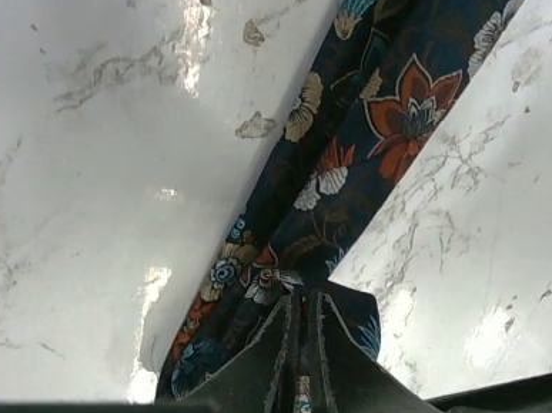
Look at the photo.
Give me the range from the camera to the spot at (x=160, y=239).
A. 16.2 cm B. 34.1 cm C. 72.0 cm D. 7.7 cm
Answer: A
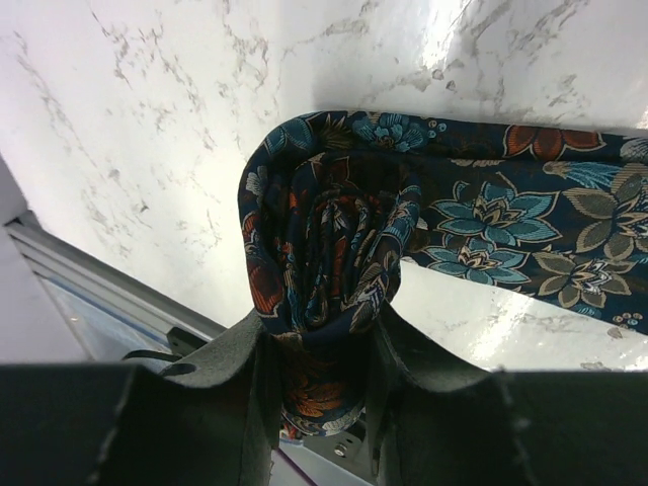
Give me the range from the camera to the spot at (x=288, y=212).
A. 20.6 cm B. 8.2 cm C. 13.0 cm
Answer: C
